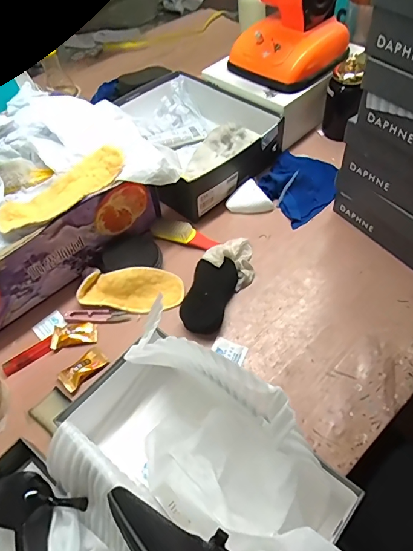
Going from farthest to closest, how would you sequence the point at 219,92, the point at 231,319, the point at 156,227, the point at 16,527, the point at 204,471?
the point at 219,92
the point at 156,227
the point at 231,319
the point at 16,527
the point at 204,471

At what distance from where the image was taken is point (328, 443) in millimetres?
504

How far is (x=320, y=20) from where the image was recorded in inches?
29.07

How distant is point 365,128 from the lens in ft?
1.804

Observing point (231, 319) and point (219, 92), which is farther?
point (219, 92)

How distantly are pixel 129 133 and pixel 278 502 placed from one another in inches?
21.11

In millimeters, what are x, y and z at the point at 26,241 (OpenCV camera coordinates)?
(-244, -47, 563)

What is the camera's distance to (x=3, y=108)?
28.46 inches

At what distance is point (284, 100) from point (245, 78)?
101 mm

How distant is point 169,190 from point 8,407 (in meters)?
0.412

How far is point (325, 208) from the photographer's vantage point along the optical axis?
0.732 m

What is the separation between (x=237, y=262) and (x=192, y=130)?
36.3 centimetres

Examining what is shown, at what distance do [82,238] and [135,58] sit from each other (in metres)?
0.741

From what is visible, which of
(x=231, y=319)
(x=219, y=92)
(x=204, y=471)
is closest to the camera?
(x=204, y=471)

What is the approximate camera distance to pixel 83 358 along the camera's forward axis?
0.598 m

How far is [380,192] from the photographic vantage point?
0.600 meters

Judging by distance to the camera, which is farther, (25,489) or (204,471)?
(25,489)

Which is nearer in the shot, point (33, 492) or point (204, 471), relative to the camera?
point (204, 471)

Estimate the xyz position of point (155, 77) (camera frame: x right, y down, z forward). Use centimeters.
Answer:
(-11.4, -44.1, 89.4)

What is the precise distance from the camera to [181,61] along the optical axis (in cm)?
112.3

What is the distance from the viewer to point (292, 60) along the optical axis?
729 mm

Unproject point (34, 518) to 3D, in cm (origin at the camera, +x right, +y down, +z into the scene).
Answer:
(-17.7, 24.9, 43.8)

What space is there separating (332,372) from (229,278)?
207 millimetres
